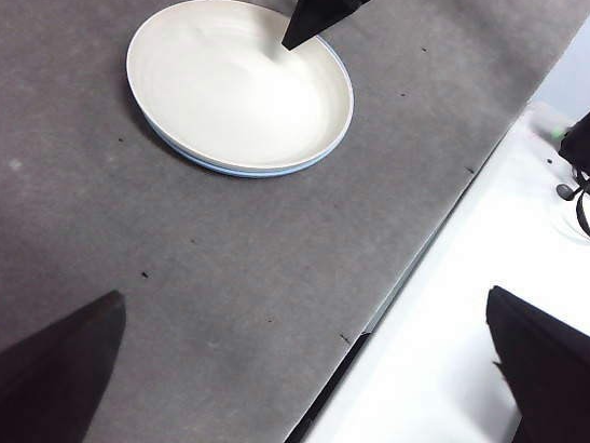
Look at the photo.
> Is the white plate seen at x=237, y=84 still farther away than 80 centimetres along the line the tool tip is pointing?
no
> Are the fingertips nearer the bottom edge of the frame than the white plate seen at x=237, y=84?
yes
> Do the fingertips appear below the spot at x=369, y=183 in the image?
yes
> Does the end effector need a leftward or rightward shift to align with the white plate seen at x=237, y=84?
left
